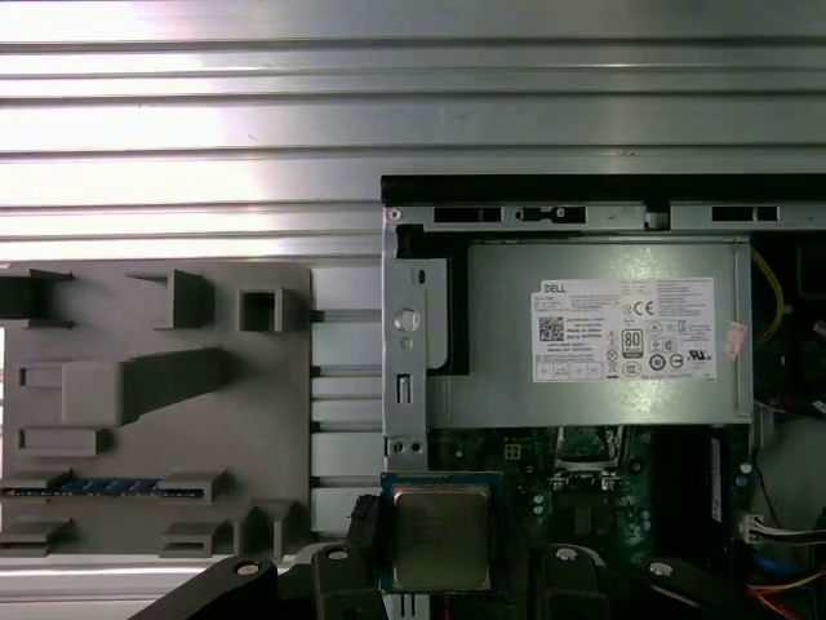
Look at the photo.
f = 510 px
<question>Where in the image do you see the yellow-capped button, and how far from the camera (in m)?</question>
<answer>This photo doesn't show any yellow-capped button.</answer>
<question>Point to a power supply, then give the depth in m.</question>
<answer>(594, 330), 0.213 meters</answer>
